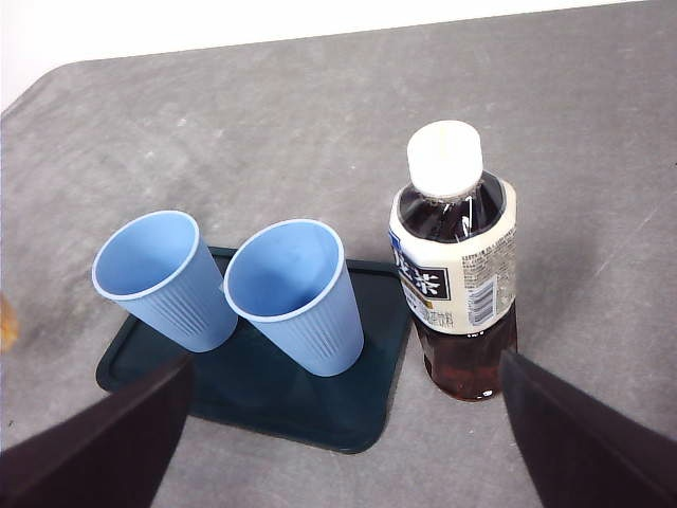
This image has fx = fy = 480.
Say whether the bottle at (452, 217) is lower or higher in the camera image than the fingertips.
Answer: higher
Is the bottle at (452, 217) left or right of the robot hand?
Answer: right
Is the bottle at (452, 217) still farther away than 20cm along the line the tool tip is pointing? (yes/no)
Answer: no
